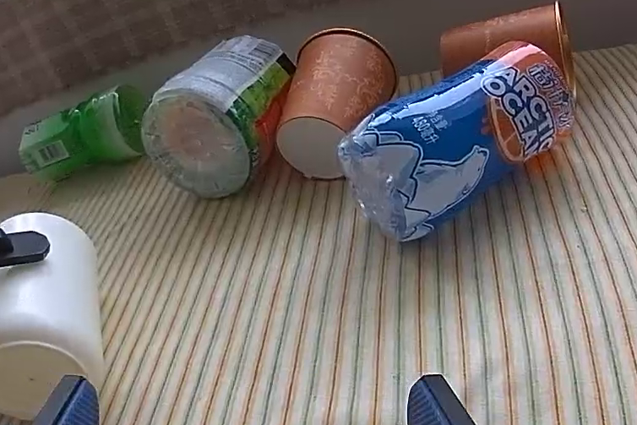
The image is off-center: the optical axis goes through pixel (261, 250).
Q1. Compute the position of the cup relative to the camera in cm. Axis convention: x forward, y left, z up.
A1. (21.6, 9.8, -2.9)

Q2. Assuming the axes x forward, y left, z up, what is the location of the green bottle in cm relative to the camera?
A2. (42.5, 15.2, 9.0)

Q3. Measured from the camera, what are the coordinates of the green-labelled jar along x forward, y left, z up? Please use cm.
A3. (30.7, 2.5, 6.8)

